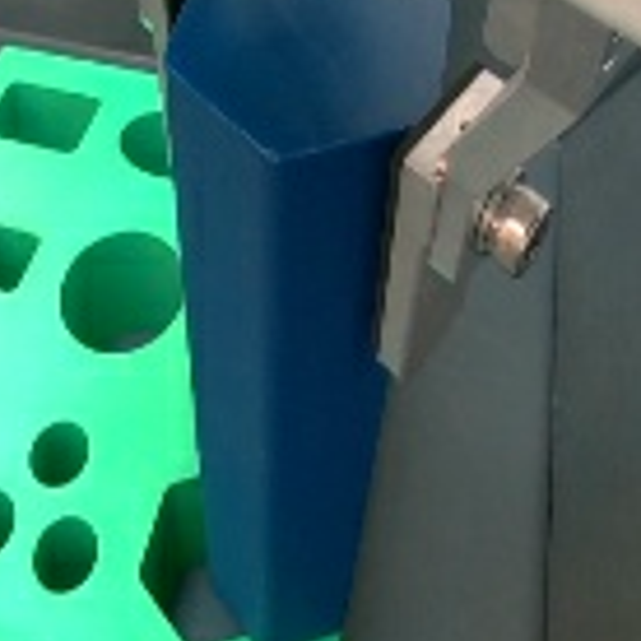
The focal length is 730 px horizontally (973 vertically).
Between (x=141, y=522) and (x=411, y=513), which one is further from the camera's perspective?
(x=411, y=513)

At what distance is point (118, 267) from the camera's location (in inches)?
12.70

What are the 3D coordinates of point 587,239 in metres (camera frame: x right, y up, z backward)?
(0.130, 0.029, -0.366)

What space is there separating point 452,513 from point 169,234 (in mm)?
151

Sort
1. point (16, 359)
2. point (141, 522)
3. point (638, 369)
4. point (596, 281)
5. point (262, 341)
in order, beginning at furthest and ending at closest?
point (596, 281), point (638, 369), point (16, 359), point (141, 522), point (262, 341)

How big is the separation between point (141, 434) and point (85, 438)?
0.022 m

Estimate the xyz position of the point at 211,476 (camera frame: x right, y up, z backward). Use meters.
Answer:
(-0.028, -0.030, -0.185)

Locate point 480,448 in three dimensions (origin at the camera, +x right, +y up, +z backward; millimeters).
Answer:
(71, -43, -326)

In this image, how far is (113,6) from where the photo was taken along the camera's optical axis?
0.461 metres

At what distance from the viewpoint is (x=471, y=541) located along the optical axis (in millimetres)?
302

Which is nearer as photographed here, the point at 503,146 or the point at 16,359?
the point at 503,146

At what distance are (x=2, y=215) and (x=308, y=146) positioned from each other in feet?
0.816

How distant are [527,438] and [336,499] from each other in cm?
17.8

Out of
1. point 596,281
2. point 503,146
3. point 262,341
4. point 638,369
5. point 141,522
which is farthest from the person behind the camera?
point 596,281

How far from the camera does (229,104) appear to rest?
116 mm

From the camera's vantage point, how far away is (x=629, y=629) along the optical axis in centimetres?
25.1

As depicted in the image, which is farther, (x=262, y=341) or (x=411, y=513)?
(x=411, y=513)

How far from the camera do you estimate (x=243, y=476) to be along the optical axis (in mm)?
168

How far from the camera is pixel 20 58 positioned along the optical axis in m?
0.378

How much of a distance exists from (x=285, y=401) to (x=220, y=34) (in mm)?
54

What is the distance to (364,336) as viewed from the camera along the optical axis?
14.2 centimetres

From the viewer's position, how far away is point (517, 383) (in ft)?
1.133
